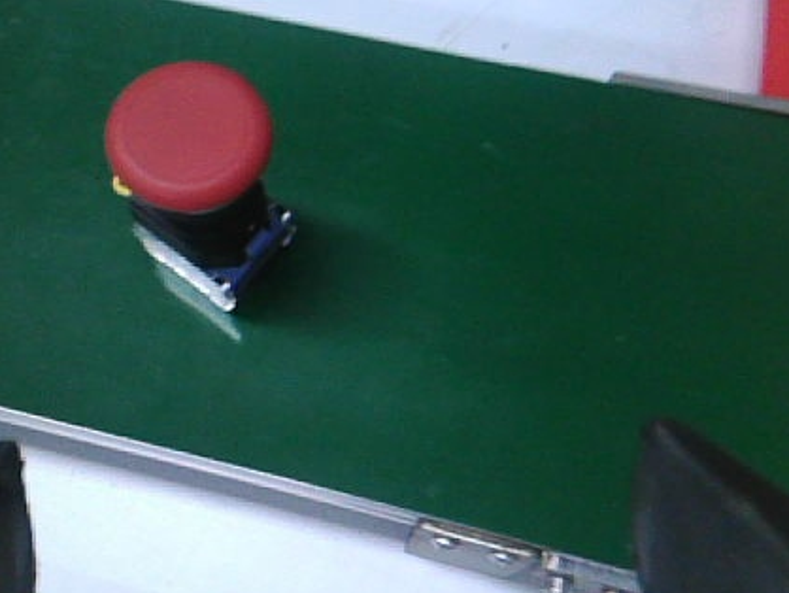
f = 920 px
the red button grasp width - 3.7 cm.
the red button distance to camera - 20.7 cm.
